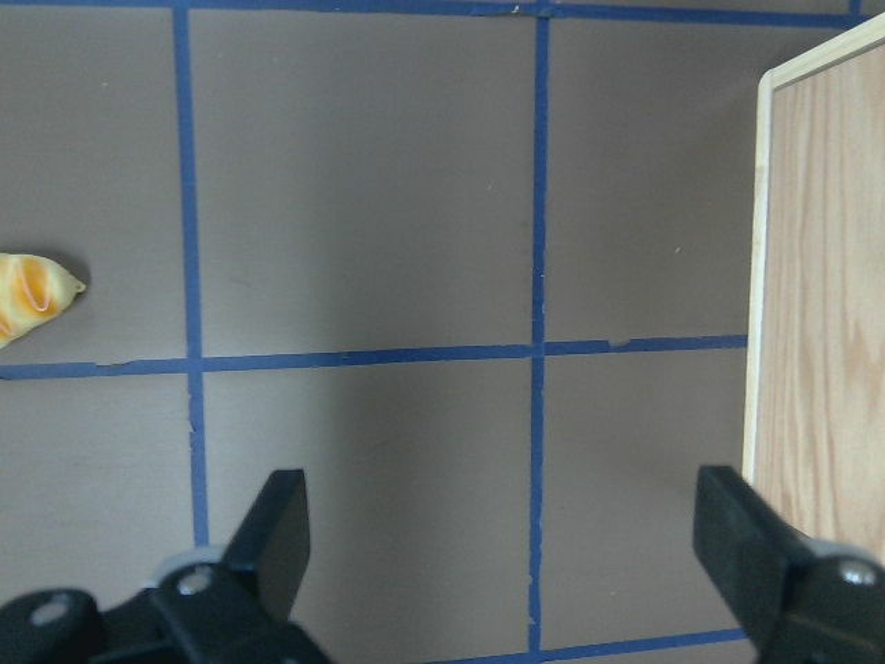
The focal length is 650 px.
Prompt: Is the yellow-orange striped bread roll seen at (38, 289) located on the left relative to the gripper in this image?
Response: Yes.

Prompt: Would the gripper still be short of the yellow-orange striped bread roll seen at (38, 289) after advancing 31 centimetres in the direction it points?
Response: No.

